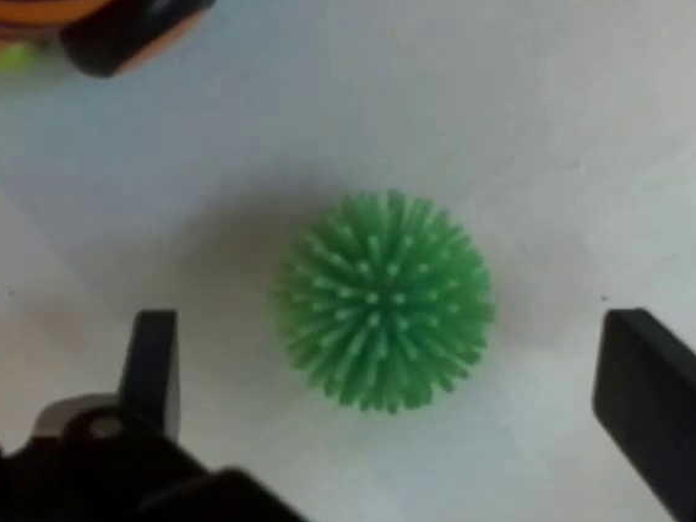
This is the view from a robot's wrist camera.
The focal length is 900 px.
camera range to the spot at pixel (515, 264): 19 cm
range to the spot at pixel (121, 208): 17 cm
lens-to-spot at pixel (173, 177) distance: 17 cm
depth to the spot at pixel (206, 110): 17 cm
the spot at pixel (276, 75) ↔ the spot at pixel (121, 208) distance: 4 cm
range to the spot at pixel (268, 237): 18 cm
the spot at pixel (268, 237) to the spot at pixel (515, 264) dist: 5 cm
